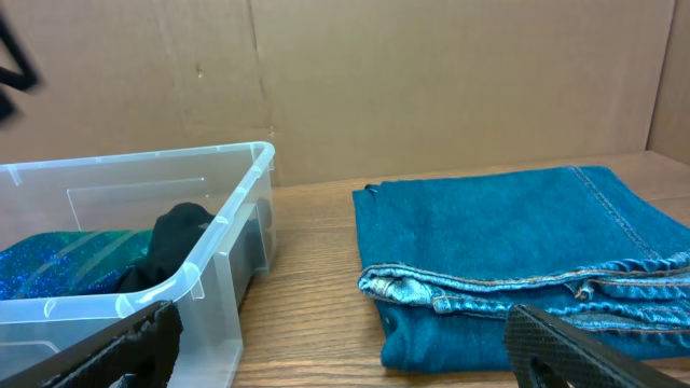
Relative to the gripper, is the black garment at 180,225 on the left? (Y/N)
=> Y.
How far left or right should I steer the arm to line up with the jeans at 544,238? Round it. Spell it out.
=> Nineteen centimetres right.
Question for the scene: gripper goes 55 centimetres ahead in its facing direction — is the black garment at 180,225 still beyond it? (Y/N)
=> N.
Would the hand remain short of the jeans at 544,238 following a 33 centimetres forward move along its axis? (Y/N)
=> N.
